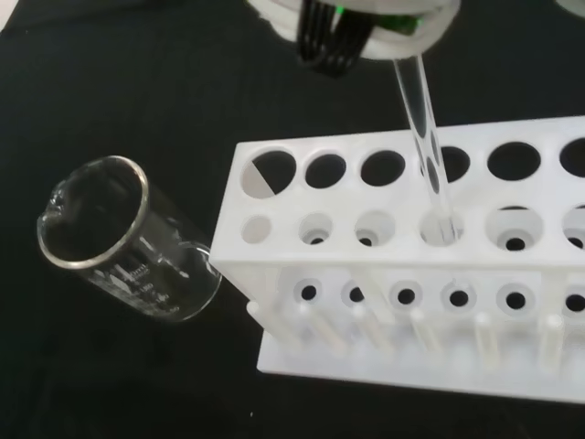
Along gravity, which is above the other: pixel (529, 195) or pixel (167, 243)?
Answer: pixel (529, 195)
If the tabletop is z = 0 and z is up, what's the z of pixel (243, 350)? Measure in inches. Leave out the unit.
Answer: 0
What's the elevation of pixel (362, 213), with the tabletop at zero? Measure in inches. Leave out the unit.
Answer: 4
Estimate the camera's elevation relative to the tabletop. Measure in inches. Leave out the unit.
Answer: 12
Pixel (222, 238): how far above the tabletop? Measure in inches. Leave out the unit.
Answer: 4
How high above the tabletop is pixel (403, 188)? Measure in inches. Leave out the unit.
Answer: 4
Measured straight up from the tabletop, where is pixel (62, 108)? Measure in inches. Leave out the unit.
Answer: 0
